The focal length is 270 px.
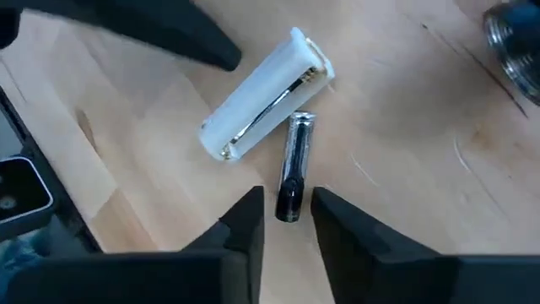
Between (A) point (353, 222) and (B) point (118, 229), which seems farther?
(B) point (118, 229)

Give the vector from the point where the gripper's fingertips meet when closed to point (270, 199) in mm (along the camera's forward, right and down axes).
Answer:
(12, -10, 2)

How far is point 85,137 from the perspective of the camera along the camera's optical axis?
0.566 feet

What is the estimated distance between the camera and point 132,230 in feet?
0.551

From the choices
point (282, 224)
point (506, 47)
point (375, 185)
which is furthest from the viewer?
point (282, 224)

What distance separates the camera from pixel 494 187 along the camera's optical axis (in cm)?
8.4

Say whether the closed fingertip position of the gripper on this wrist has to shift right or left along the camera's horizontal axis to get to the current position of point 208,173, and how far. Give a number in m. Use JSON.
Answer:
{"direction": "left", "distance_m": 0.040}

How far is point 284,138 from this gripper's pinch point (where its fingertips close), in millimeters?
25

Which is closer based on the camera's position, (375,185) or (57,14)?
(57,14)

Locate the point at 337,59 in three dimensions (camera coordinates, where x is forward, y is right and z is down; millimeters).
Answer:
(98, 24, -33)

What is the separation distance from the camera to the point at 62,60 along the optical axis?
16.9 centimetres

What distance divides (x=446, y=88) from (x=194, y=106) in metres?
0.102

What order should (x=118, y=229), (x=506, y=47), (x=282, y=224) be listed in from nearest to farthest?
1. (x=506, y=47)
2. (x=282, y=224)
3. (x=118, y=229)

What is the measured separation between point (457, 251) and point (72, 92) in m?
0.214

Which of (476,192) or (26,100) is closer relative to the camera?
(476,192)

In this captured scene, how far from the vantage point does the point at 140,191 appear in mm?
158

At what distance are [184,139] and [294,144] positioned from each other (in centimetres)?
6.0

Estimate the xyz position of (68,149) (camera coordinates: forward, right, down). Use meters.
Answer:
(0.183, -0.135, -0.002)

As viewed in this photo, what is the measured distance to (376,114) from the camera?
3.77 inches

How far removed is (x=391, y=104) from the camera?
9.3 cm

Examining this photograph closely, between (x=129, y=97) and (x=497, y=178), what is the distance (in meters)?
0.164

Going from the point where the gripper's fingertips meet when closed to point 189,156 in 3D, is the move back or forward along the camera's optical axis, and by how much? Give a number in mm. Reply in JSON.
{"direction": "forward", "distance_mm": 28}

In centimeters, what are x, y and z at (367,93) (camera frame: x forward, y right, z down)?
(9.6, 3.4, -2.1)

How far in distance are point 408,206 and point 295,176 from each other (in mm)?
42

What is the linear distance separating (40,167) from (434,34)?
24.3cm

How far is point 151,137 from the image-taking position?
0.481 ft

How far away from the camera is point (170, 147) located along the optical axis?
5.58 inches
